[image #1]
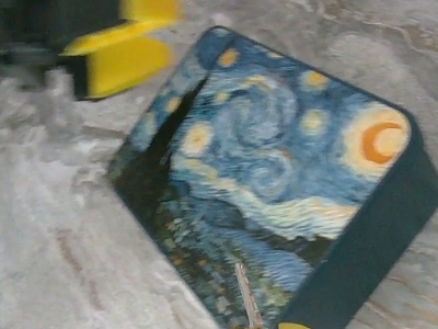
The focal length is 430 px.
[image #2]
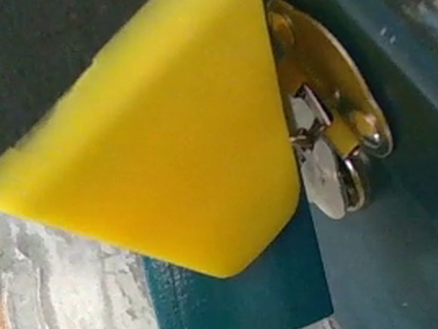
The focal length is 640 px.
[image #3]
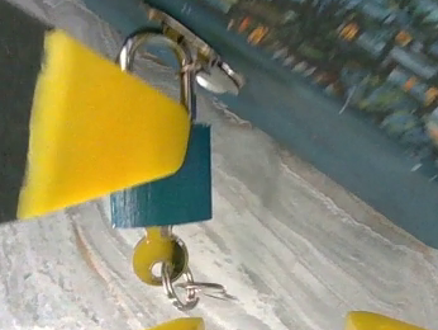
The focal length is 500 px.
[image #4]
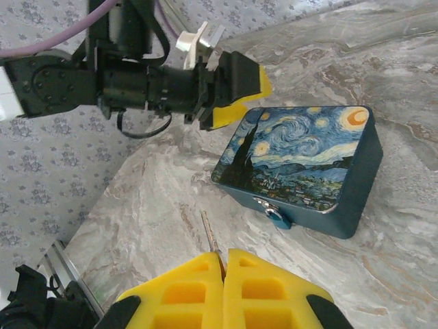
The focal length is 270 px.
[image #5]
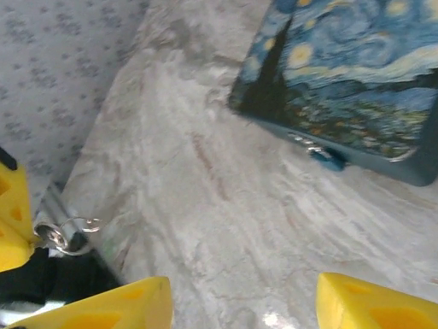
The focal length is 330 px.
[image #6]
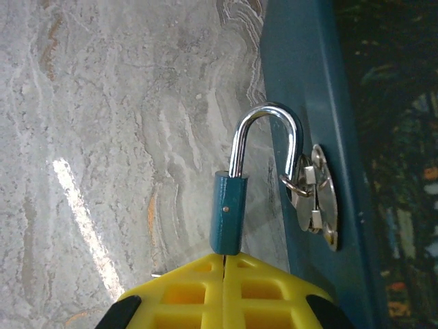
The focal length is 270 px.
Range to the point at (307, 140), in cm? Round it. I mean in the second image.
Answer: 9 cm
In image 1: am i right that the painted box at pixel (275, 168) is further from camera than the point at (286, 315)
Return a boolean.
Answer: True
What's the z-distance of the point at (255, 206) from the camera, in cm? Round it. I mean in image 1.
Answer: 21 cm
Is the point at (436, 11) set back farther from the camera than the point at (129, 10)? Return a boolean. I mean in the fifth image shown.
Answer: False
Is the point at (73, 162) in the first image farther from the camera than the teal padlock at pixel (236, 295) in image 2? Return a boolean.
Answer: True
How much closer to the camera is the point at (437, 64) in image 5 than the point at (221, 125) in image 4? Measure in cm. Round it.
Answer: 11 cm
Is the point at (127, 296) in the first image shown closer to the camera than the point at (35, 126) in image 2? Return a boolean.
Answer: False
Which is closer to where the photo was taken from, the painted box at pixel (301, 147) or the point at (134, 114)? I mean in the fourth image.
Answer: The painted box at pixel (301, 147)
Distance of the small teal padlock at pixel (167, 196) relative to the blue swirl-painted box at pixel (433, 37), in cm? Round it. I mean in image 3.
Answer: 7 cm
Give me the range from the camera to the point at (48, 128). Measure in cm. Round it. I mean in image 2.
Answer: 5 cm
